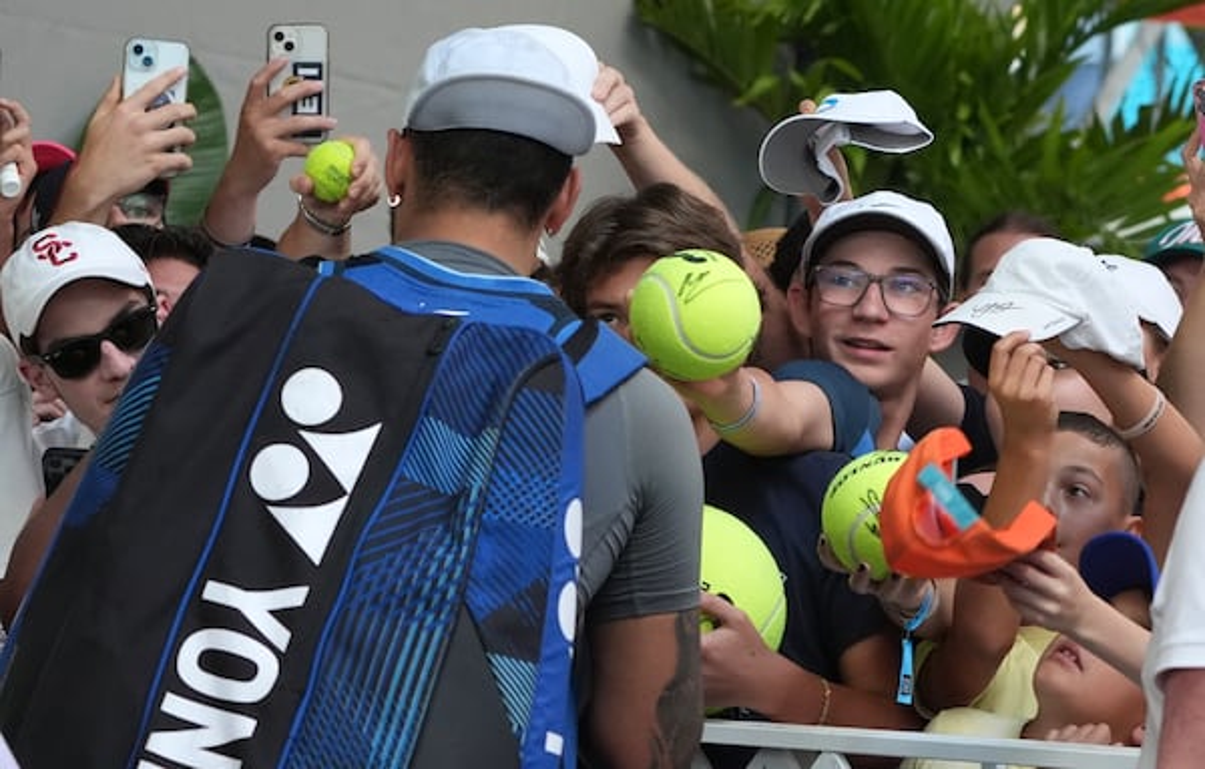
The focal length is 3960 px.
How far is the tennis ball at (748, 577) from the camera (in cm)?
653.5
